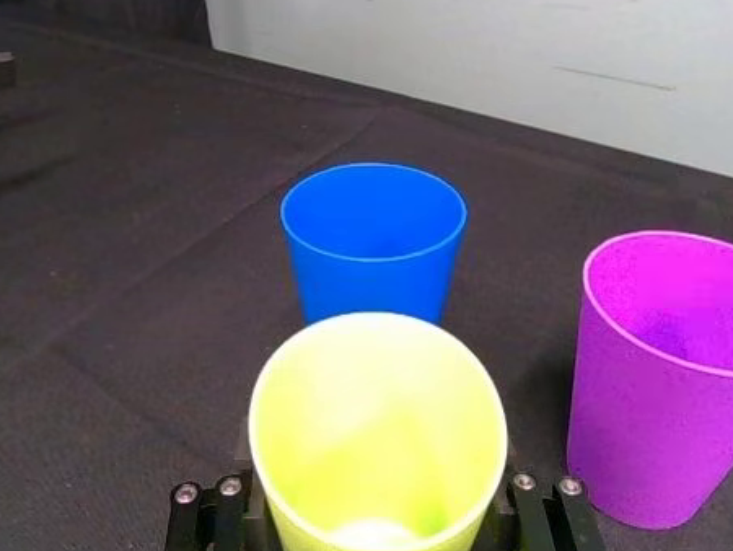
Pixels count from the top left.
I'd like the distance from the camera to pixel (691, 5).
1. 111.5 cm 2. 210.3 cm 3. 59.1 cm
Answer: 3
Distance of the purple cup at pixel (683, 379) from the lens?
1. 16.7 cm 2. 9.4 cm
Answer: 1
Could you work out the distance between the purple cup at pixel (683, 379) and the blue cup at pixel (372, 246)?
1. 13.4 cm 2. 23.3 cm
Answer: 1
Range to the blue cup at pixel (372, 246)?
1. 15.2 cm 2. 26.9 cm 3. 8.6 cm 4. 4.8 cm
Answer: 2
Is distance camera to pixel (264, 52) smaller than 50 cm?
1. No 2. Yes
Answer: 1
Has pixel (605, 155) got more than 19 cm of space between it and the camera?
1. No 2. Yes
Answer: 2
